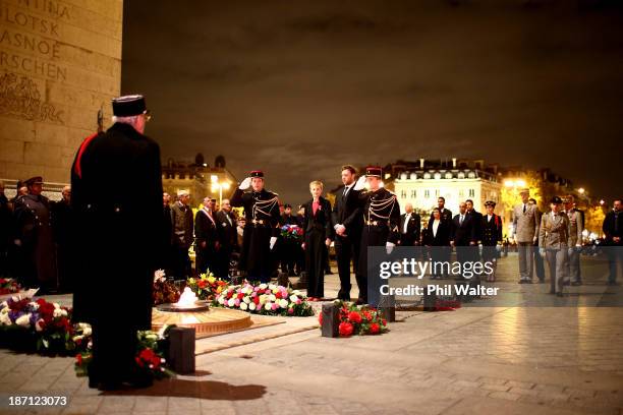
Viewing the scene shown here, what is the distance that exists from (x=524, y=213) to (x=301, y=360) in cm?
1325

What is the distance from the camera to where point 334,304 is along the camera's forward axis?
8797 mm

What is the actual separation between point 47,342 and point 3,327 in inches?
30.2

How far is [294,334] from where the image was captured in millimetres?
8875

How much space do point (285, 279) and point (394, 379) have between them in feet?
25.1

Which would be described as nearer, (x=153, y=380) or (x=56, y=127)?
(x=153, y=380)

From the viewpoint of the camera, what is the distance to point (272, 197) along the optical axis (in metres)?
13.8

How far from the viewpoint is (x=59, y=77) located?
14125 millimetres

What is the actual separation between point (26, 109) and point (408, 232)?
41.0 ft

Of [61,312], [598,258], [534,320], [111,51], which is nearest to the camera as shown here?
[61,312]

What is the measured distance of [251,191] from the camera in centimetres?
1379

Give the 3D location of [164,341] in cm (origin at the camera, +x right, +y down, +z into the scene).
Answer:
(-149, 136, 630)

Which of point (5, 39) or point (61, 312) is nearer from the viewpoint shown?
point (61, 312)

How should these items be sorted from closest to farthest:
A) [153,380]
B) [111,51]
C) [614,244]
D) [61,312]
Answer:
1. [153,380]
2. [61,312]
3. [111,51]
4. [614,244]

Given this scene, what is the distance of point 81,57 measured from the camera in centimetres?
1460

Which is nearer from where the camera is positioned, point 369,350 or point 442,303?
point 369,350

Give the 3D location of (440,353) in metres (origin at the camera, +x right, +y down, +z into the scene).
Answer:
(1.58, 1.80, 7.62)

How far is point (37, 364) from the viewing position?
253 inches

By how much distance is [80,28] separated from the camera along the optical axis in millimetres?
14609

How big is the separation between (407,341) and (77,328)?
4233 mm

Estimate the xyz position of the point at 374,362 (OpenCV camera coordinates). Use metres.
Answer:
(0.70, 1.75, 6.98)

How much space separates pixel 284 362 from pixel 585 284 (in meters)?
14.5

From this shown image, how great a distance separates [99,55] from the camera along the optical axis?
15.0 m
